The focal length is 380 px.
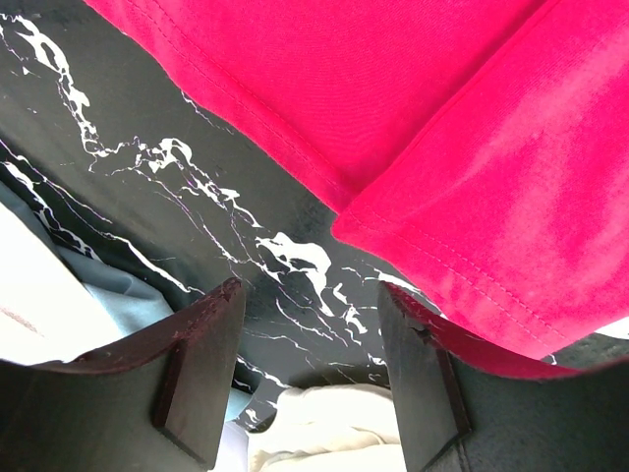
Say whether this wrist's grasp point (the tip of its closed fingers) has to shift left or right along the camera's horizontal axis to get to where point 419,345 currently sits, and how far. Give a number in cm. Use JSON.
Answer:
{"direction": "right", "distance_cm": 2.7}

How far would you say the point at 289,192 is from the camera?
168 millimetres

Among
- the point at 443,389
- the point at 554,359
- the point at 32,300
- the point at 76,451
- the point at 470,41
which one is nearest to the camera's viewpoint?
the point at 76,451

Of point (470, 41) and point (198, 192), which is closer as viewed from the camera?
point (470, 41)

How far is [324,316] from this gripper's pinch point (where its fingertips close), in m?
0.067

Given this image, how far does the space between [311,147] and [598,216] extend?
0.101 metres

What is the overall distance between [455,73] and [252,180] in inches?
3.70

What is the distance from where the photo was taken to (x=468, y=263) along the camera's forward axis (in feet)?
0.494

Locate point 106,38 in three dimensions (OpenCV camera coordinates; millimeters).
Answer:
(-86, -82, 155)

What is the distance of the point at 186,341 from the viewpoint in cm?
8.5

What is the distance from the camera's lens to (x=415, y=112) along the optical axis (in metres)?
0.126

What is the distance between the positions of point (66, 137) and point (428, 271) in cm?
19.7

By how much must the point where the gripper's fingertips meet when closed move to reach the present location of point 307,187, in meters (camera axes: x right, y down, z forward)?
(-0.002, -0.041, 0.009)

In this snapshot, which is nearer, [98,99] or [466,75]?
[466,75]

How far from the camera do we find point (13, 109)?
8.03 inches

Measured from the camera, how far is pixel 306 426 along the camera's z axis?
293 mm

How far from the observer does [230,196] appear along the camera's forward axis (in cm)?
18.3

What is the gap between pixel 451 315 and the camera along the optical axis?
6.54 inches

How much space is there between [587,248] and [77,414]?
0.150 metres

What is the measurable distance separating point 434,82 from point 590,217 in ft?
0.222

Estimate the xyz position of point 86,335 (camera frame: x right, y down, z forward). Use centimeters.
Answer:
(-14.5, 6.1, 24.0)

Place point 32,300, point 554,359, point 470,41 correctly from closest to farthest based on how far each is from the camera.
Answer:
point 470,41 → point 554,359 → point 32,300

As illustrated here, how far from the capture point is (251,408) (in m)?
0.324

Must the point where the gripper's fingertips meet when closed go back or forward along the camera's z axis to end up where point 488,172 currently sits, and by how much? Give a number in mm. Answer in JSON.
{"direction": "back", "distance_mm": 22}

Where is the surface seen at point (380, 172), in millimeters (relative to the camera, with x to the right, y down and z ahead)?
(24, -25, 144)

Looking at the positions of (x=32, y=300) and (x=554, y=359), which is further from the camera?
(x=32, y=300)

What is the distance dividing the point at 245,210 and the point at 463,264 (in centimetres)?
10.1
